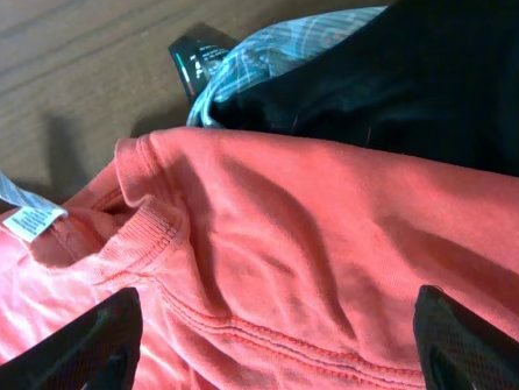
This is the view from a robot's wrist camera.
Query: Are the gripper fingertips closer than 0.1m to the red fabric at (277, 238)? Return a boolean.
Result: true
